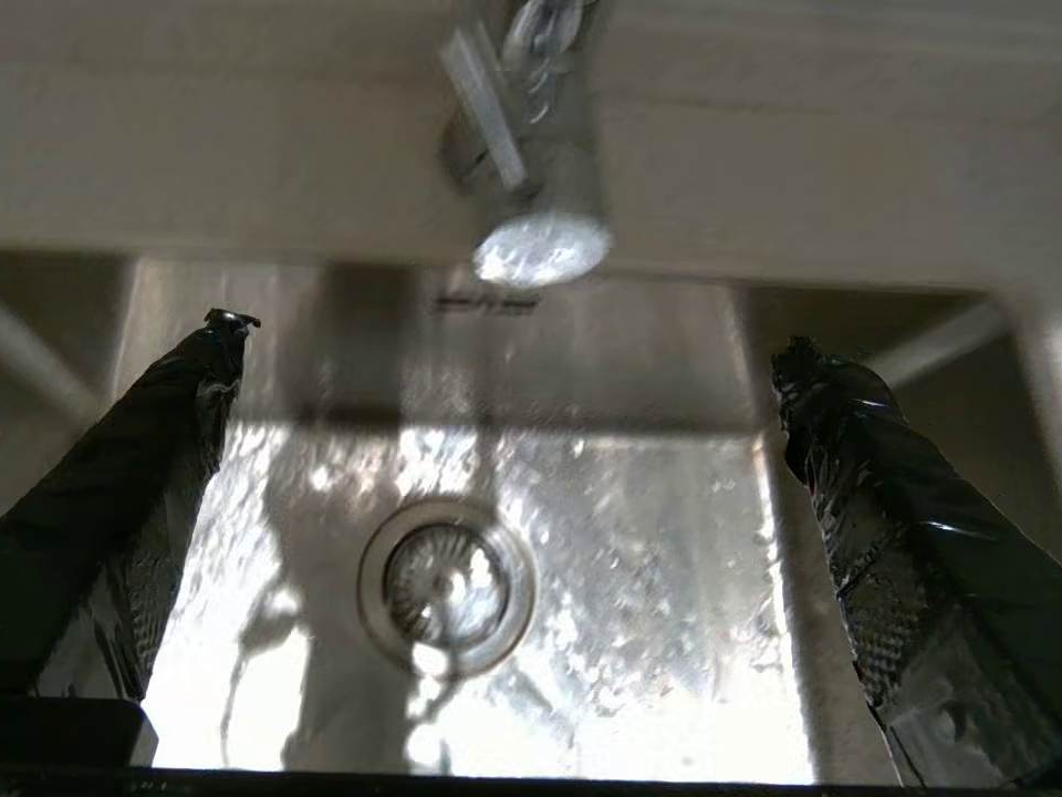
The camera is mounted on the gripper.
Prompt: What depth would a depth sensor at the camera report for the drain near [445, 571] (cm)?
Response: 47.2 centimeters

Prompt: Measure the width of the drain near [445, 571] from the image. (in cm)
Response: 11.2 centimeters

